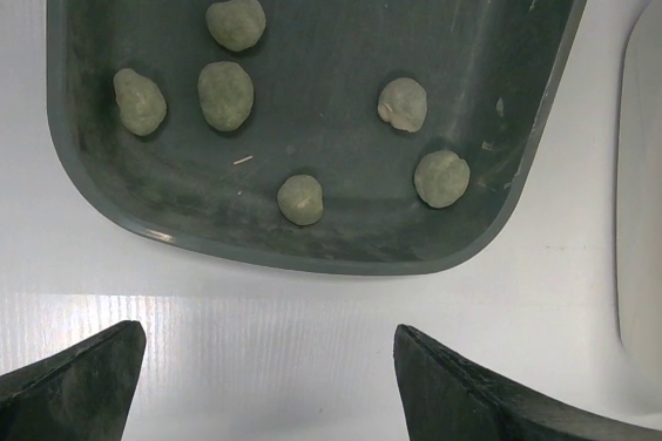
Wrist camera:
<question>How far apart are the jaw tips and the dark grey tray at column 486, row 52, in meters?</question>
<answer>0.251</answer>
